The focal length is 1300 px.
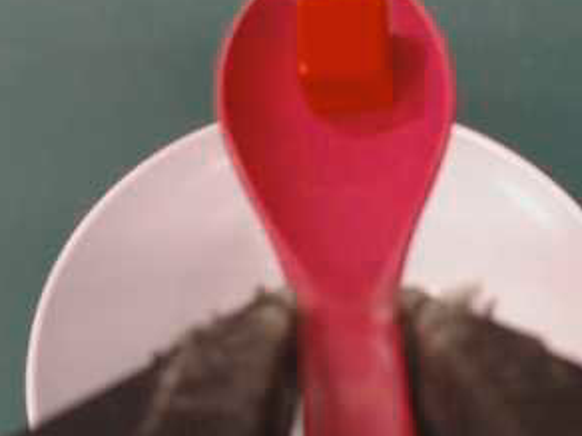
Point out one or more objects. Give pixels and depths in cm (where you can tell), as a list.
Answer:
- spoon [337, 164]
- bowl [120, 301]: 34.6 cm
- block [341, 52]

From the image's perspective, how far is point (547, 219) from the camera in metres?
0.35

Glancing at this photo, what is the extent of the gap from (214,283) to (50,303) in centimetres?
5.8

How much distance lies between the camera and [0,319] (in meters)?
0.39

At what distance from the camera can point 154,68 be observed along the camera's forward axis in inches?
17.42

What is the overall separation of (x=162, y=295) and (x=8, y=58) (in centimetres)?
13.0

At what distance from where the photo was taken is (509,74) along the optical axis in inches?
17.47

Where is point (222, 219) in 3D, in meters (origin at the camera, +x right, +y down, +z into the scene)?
(-0.019, 0.001, 0.363)

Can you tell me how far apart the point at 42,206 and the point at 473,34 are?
6.26 inches

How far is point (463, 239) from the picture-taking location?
1.210 feet

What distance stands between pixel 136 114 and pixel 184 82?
0.02 meters

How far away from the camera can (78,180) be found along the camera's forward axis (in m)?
0.42

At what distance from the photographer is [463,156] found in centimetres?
35.6

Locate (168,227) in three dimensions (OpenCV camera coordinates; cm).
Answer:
(-3.3, 0.3, 35.4)

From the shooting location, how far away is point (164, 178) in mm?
347
